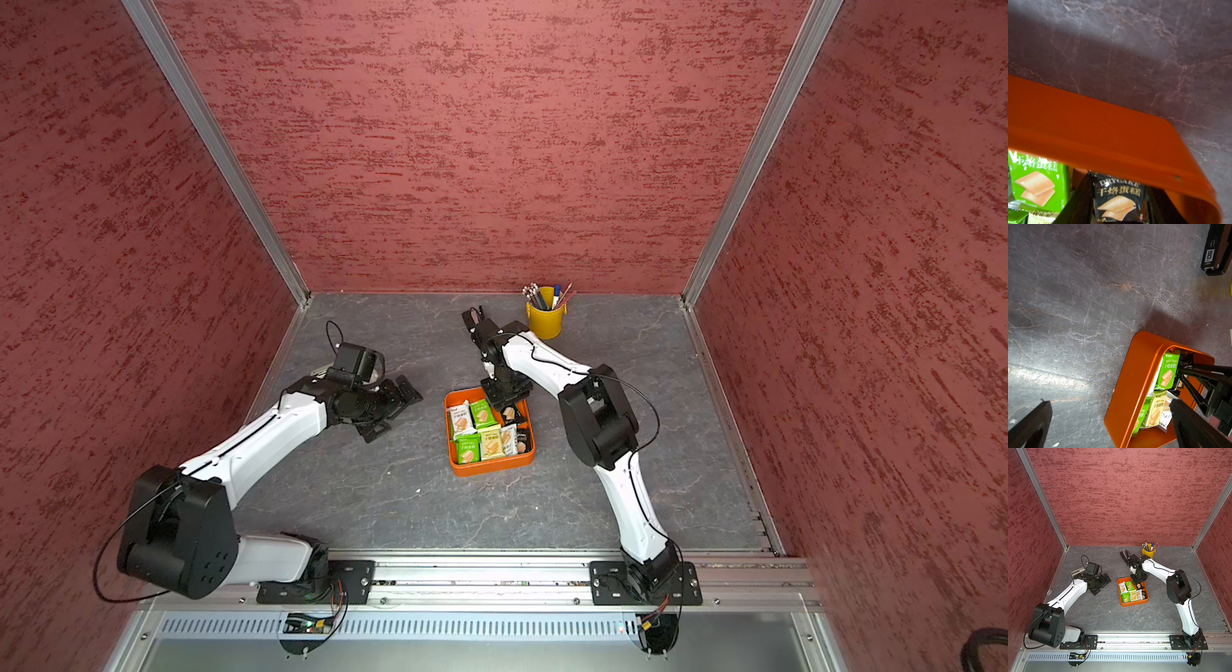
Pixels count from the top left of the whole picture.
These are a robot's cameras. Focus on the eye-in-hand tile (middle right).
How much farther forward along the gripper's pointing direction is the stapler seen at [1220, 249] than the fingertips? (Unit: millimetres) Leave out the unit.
196
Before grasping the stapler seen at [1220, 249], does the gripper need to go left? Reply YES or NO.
NO
